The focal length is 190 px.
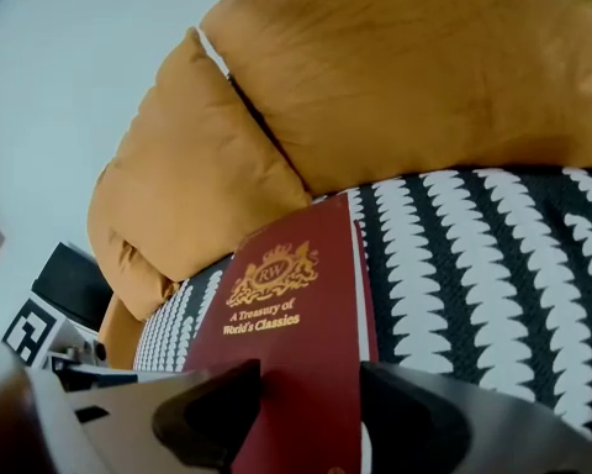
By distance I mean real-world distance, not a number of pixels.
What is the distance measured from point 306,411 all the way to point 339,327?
46 millimetres

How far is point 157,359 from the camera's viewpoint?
323mm

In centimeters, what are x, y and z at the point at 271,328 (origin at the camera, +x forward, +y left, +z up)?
(10.6, 1.6, -5.6)

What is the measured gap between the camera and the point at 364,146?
226mm

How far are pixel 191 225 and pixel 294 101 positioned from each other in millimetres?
278

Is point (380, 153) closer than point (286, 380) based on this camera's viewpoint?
No

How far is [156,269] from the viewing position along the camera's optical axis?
1.593 ft

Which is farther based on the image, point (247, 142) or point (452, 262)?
point (247, 142)

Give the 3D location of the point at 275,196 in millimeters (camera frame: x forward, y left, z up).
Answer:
(311, 34, 67)

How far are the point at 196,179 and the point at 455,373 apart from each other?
377 mm

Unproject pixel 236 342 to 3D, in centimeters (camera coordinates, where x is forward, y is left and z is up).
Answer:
(11.2, 4.2, -7.0)

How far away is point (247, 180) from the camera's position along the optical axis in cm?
29.2

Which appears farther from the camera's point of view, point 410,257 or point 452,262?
point 410,257

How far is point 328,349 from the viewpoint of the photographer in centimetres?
8.4

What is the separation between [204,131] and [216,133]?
0.019m

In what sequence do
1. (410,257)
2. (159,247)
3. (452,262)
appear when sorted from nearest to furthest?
1. (452,262)
2. (410,257)
3. (159,247)

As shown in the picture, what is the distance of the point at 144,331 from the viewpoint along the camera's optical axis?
1.665ft

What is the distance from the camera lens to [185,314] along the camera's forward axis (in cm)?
34.7

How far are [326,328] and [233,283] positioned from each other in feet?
0.305

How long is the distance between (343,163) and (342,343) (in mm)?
246

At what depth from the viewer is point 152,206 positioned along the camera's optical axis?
0.320 meters

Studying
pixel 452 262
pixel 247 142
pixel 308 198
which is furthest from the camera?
pixel 308 198

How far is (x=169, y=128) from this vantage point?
0.775ft
